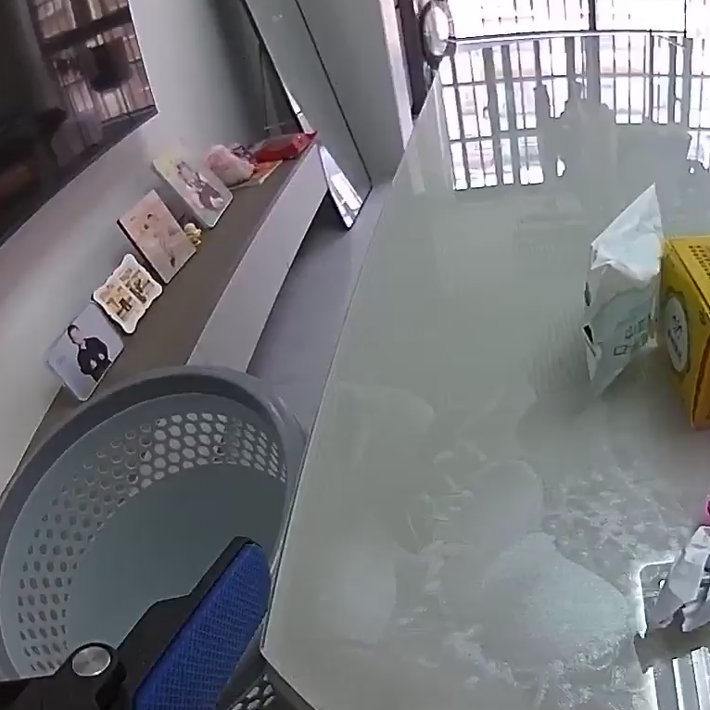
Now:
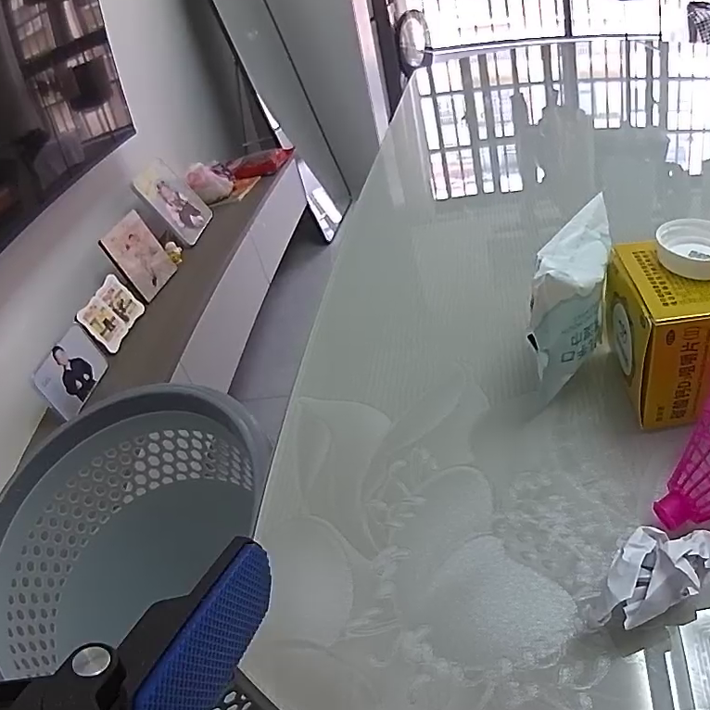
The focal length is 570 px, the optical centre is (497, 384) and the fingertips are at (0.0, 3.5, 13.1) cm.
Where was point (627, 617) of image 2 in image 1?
[686, 619]
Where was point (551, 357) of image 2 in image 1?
[604, 350]
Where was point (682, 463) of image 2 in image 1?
out of view
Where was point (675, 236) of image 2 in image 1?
out of view
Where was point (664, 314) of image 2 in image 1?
out of view
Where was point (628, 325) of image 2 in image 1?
[685, 321]
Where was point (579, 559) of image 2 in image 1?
[632, 558]
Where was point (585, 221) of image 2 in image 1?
[639, 212]
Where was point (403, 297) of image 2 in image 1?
[442, 284]
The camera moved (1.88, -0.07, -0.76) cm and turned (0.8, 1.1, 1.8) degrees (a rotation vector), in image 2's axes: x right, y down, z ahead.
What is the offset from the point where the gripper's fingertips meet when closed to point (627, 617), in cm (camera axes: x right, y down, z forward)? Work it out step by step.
Match in image 1: (686, 619)
Lens distortion: too large to triangulate
Estimated depth: about 18.2 cm
Right of the camera: about 4.5 cm
Down from the camera: about 8.1 cm
From the fingertips = (right, down, depth) - fingertips = (4.5, 8.1, 18.2) - (0.0, 3.5, 13.1) = (4.5, 4.6, 5.1) cm
Between the fingers? no
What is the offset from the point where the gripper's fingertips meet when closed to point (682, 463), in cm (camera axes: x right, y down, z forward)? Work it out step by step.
Match in image 1: out of view, so can't triangulate
Estimated depth: about 22.6 cm
Right of the camera: about 7.7 cm
Down from the camera: about 3.3 cm
From the fingertips = (right, down, depth) - fingertips = (7.7, 3.3, 22.6) - (0.0, 3.5, 13.1) = (7.7, -0.2, 9.5) cm
Between the fingers? no
